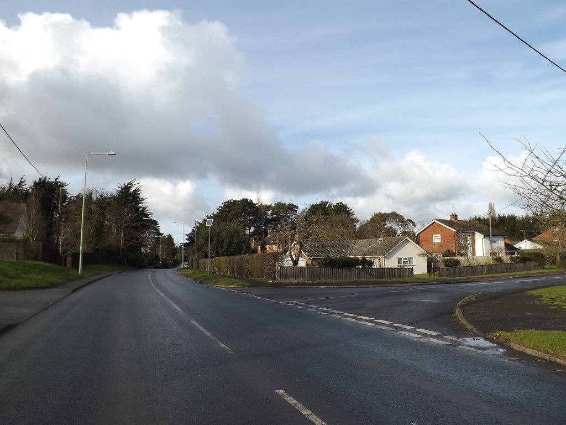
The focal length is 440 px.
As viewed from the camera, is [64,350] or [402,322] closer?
[64,350]

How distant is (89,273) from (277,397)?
132 ft

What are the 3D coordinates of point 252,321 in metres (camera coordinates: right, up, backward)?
(-0.87, -3.11, -12.42)

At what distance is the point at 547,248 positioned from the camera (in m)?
44.3

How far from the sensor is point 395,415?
5.11 metres

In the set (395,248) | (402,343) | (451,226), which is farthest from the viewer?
(451,226)

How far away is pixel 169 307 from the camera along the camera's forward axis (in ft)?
52.1

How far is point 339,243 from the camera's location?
188ft

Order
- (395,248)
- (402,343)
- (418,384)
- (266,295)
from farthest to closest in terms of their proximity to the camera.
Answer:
(395,248), (266,295), (402,343), (418,384)

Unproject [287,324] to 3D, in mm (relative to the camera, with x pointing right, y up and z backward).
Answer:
(115, -3098, -12117)

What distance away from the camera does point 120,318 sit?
13.0 metres

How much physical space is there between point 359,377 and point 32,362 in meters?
5.68

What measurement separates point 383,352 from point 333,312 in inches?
258

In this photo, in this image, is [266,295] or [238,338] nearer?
[238,338]

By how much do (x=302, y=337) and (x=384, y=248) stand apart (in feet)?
143

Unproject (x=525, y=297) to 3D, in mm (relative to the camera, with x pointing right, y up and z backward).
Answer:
(9276, -3268, -16672)

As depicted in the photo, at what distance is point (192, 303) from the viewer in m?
17.5

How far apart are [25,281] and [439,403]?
79.3ft

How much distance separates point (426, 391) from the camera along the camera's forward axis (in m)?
6.06

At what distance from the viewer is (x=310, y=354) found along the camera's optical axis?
27.1 feet

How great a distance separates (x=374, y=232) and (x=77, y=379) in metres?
75.6

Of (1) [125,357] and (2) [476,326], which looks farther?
(2) [476,326]

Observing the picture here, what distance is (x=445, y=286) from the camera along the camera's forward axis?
1072 inches
